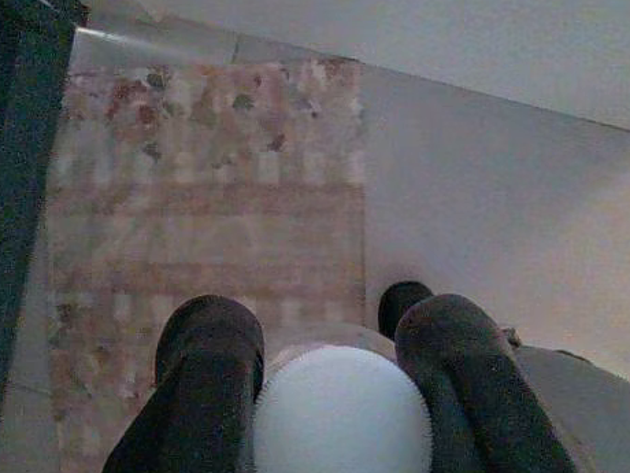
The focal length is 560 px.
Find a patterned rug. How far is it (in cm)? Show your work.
Position in the image: (199, 181)
Opposite edges: (51, 302), (363, 295)
Size in pixels = sqrt((363 - 51)^2 + (302 - 295)^2) = 312 px
Real size: about 37.9 cm
Distance = focal length * real size / size in pixels = 560 * 37.9 / 312 = 68.0 cm
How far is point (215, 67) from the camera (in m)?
0.617
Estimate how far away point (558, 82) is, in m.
0.488
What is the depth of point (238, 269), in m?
0.644
